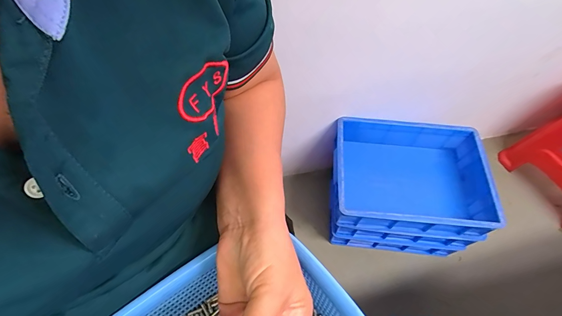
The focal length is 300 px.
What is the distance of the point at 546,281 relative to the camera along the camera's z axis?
105.8 cm

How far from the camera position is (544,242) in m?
1.086

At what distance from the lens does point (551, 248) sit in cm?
107.0

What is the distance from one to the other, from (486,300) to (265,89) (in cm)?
130.1

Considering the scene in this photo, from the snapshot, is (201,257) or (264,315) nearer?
(264,315)

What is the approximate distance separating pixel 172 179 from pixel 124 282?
14.1cm

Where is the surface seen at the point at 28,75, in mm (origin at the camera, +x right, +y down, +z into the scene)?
(-94, -31, 111)

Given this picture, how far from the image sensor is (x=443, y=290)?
4.046 feet

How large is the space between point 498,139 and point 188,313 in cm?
139.5

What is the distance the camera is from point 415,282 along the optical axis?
1.285 meters

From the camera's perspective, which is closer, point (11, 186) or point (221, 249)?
point (11, 186)

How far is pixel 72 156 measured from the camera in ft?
0.472

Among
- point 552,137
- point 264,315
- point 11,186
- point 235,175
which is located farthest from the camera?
point 552,137

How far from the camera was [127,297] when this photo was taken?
0.268 meters

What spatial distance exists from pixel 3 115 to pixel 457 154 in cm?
103.5

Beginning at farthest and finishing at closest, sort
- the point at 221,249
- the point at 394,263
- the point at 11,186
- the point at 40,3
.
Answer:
the point at 394,263 > the point at 221,249 > the point at 11,186 > the point at 40,3

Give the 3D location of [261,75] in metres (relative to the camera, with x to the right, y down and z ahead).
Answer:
(-0.023, -0.099, 0.356)

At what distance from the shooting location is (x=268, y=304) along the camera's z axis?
0.209 m

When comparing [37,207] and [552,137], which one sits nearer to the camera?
[37,207]

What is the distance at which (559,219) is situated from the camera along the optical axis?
3.520ft

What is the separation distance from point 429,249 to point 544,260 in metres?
0.508

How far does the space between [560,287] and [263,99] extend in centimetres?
130.7

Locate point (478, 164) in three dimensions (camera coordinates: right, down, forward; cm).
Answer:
(55.8, 1.8, 84.4)
